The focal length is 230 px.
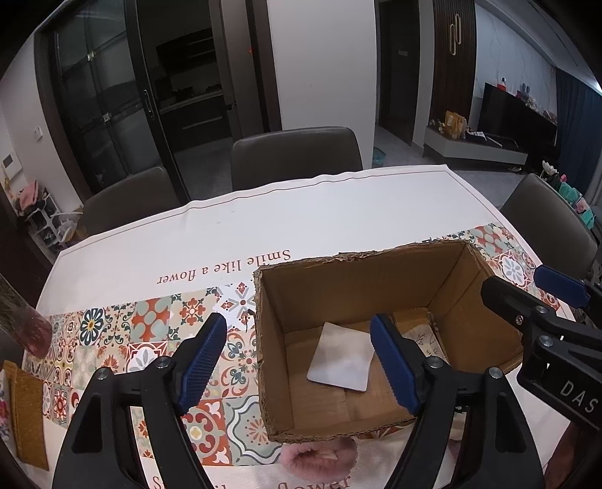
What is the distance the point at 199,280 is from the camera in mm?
401

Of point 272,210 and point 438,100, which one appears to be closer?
point 272,210

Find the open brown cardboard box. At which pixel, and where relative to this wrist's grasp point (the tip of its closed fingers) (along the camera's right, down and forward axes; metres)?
(377,286), offset (0.091, 0.000, 0.125)

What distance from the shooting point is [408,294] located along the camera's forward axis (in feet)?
0.913

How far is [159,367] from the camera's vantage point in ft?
0.232

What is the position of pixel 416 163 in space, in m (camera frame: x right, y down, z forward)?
(1.300, -1.017, 2.171)

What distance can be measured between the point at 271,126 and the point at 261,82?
0.279 meters

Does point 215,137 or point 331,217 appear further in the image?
point 215,137

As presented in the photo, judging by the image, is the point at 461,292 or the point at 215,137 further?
the point at 215,137

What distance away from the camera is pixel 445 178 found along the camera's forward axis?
1.931 ft

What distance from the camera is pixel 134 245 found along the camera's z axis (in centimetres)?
49.2

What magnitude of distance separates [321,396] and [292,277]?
0.512 ft

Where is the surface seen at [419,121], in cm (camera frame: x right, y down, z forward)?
(143.8, -160.2, 213.6)

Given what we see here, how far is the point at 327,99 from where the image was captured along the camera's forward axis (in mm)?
1114

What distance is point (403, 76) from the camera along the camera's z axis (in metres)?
2.160

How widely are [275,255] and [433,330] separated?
29.9cm

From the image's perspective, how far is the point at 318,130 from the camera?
59.3 centimetres

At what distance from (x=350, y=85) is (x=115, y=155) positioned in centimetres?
161.4
